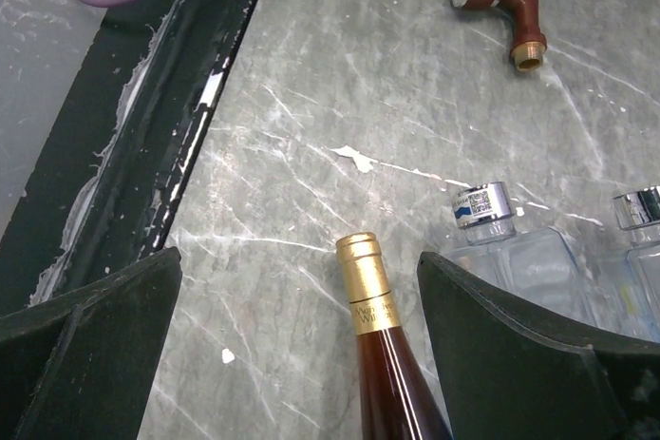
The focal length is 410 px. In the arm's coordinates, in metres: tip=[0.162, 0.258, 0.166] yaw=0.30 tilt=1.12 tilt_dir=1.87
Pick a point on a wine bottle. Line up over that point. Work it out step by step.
Wine bottle: pixel (374, 334)
Going straight down, the gripper lands at: (306, 289)
Gap right in the image ≈ 0.042 m
Gap up in the image ≈ -0.030 m
Image right, in the arm's axes = (cos(yaw), sin(yaw)) = (cos(0.30), sin(0.30)) = (0.955, 0.296)
Image up, in the arm's axes = (-sin(yaw), cos(yaw)) = (-0.296, 0.955)
Move = gap right * image right + gap up * image up = 0.042 * (0.955, 0.296) + (-0.030) * (-0.296, 0.955) = (0.049, -0.016) m
New position = tip + move = (0.162, 0.258) + (0.049, -0.016) = (0.211, 0.242) m
Distance to move = sqrt(0.049^2 + (-0.016)^2) = 0.052 m
Lined up before moving (within 0.02 m)? 0.052 >= 0.02, so no
